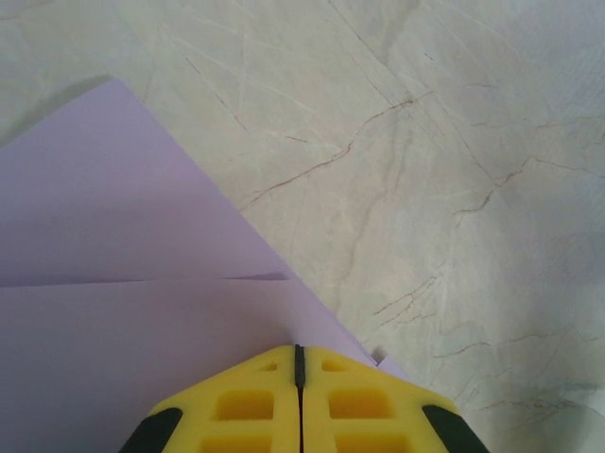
Question: How much more distant than pixel (112, 61) is pixel (422, 212) in m?
Answer: 0.049 m

Question: Range to pixel (230, 55) in m?
Answer: 0.096 m

Question: Pixel (209, 349) is how far from the camera in m?
Answer: 0.086 m

Question: Along the viewing direction, how far away is pixel (340, 174) in m?
Answer: 0.112 m

Question: Which one's nearer, pixel (450, 347) or pixel (309, 39)?
Answer: pixel (309, 39)

Question: Roughly how far is pixel (309, 39) from pixel (450, 347) in the actual scene in m?
Answer: 0.113 m

Question: Give an estimate of the distance between pixel (112, 61) and pixel (340, 174). I need it in m.
Answer: 0.065 m

